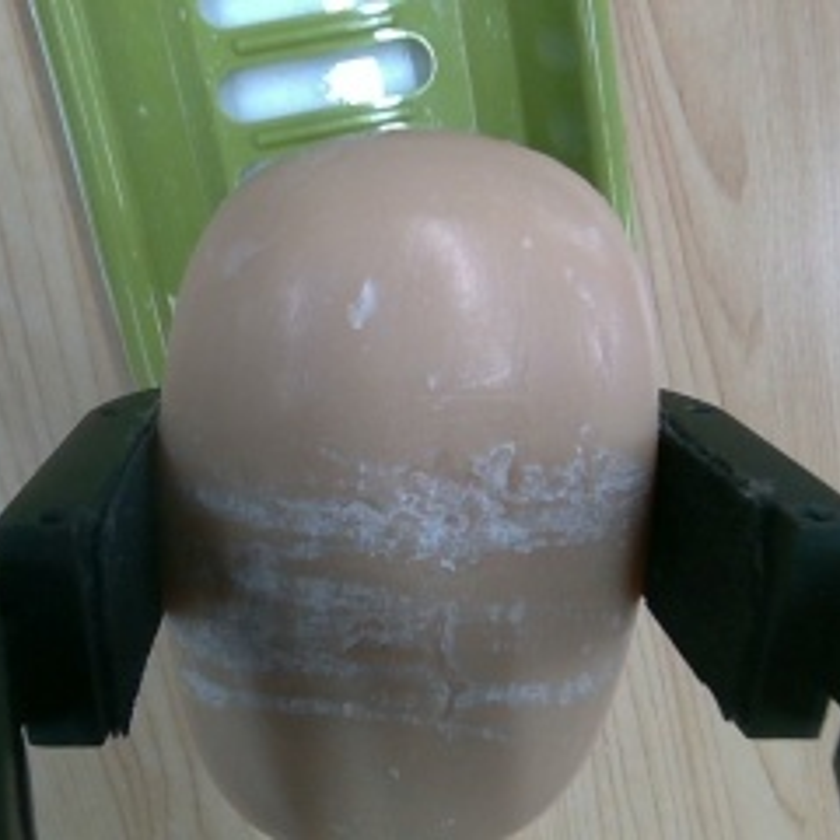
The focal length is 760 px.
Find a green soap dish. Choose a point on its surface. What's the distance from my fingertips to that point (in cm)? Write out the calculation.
Where the fingertips would meet: at (415, 463), depth ~ 11.2 cm
Green soap dish: at (204, 85), depth ~ 14.8 cm
Forward = object depth - fingertip depth = 14.8 - 11.2 = 3.6 cm
Right of the fingertips ~ -3.8 cm
Down from the fingertips ~ -7.2 cm
Total distance = sqrt(forward**2 + right**2 + down**2) = sqrt(3.6**2 + (-3.8)**2 + (-7.2)**2) = 8.9 cm
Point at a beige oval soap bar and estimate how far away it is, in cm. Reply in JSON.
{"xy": [411, 393], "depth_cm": 6.3}
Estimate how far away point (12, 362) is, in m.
0.157
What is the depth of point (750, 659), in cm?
6.8
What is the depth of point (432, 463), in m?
0.064
